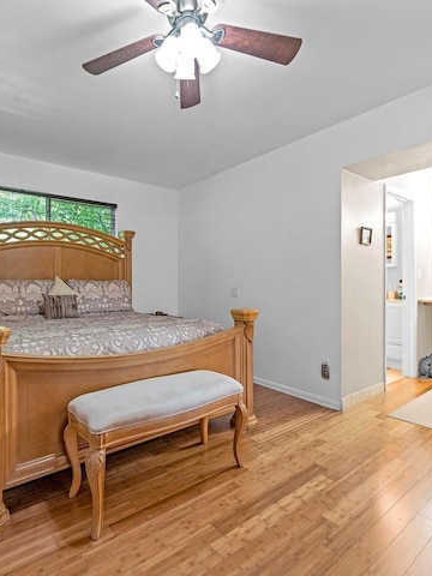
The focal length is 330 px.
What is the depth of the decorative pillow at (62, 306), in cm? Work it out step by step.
Edge pixels: (42, 306), (78, 306)
Actual size ~ 31.8 cm
Size in the image = 78 - 42 = 36 px
Depth = focal length * actual size / size in the image = 330 * 31.8 / 36 = 291.5 cm
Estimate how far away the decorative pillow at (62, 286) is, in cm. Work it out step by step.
Edge pixels: (45, 293), (78, 293)
Actual size ~ 32.6 cm
Size in the image = 78 - 45 = 33 px
Depth = focal length * actual size / size in the image = 330 * 32.6 / 33 = 326.0 cm
